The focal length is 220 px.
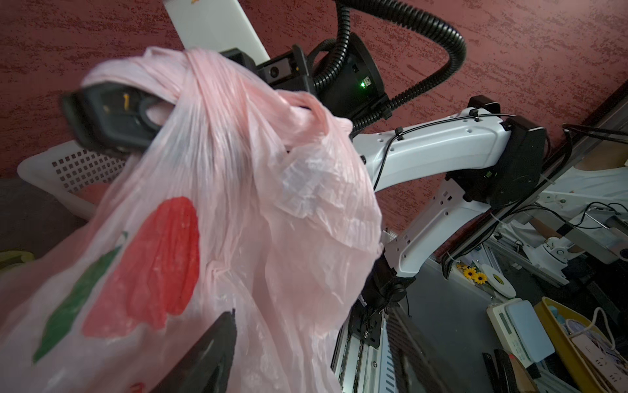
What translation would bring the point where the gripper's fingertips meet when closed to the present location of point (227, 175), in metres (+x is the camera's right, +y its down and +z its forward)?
(-0.035, -0.058, -0.004)

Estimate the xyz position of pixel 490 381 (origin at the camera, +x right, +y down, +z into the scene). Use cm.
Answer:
(41.7, 40.6, 51.2)

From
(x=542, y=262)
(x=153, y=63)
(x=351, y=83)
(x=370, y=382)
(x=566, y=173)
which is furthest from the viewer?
(x=542, y=262)

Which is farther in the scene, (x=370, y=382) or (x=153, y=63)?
(x=370, y=382)

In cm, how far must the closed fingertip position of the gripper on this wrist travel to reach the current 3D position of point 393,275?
36.9

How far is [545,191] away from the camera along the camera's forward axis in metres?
0.559

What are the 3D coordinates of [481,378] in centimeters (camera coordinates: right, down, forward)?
(39.5, 39.7, 51.0)

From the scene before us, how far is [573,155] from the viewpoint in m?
0.503

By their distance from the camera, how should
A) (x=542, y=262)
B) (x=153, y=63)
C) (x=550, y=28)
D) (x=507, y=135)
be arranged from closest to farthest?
(x=153, y=63), (x=507, y=135), (x=550, y=28), (x=542, y=262)

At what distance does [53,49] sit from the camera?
16.32 inches

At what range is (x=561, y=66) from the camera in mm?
483

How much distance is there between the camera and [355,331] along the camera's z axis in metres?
0.466

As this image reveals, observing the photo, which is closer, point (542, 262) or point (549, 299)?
point (549, 299)

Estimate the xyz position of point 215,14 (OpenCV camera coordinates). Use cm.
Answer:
(-5.6, -9.9, 12.9)

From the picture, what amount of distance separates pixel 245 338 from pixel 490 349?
0.772 meters

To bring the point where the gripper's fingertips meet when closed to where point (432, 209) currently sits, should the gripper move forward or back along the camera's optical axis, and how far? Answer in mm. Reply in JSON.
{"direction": "forward", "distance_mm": 267}

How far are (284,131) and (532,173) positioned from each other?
0.330 meters

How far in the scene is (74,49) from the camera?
44.0cm

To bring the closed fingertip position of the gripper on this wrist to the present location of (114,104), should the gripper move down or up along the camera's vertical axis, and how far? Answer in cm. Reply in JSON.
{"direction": "up", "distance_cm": 7.6}

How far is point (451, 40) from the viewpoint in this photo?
136 millimetres

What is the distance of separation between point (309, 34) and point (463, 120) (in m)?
0.526

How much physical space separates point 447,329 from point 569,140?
0.492 m

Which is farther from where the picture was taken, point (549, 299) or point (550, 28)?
point (549, 299)

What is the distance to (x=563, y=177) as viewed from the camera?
0.547m

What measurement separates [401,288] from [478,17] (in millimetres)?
581

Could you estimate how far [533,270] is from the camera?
0.997 m

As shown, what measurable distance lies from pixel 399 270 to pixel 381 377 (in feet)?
0.669
